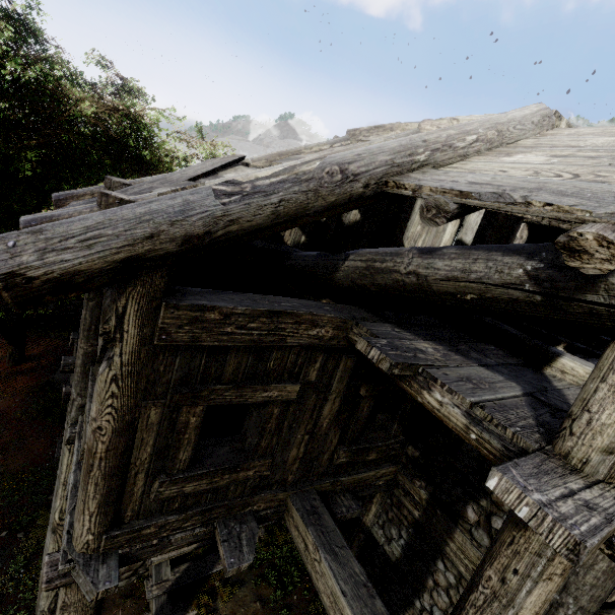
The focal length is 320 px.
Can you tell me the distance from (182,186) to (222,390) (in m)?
2.95

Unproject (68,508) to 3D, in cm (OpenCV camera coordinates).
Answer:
(-272, 229, 374)

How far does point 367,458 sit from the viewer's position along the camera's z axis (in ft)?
16.7

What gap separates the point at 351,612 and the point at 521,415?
2.75 meters

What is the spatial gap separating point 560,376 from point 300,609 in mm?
6671

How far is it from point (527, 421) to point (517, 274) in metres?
1.17

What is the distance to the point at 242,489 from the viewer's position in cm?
420

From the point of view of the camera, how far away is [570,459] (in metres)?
2.07

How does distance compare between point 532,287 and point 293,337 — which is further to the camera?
point 293,337

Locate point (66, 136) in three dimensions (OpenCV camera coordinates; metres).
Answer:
(-6.30, -4.48, 8.52)

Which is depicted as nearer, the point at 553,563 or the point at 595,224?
the point at 595,224

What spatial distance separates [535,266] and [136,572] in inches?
350

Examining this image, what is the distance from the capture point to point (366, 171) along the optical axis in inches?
119

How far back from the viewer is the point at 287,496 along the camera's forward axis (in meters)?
4.58

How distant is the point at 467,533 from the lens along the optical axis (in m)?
4.75

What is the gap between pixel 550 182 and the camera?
232 cm

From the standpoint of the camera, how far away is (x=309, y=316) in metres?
3.46

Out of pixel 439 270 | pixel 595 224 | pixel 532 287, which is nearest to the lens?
pixel 595 224

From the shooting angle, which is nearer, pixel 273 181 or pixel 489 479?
pixel 489 479

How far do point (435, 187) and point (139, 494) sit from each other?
4.20 metres

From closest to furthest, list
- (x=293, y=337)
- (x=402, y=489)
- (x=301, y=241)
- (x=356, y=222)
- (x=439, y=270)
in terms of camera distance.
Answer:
(x=439, y=270)
(x=293, y=337)
(x=402, y=489)
(x=301, y=241)
(x=356, y=222)

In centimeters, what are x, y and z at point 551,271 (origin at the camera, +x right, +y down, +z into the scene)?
(161, -24, 212)

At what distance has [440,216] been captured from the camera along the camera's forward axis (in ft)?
8.53
